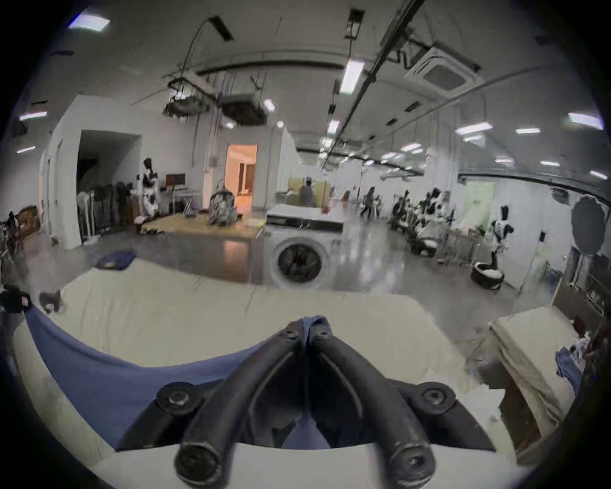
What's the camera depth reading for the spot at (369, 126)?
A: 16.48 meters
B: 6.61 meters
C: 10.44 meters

B

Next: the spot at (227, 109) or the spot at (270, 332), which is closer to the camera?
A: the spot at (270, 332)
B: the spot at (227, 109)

A

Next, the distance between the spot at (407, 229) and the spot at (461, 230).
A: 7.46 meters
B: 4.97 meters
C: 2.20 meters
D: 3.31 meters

C

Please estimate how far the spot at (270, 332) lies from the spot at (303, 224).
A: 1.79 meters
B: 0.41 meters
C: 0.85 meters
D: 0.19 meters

C

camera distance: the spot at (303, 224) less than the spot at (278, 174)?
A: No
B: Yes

B

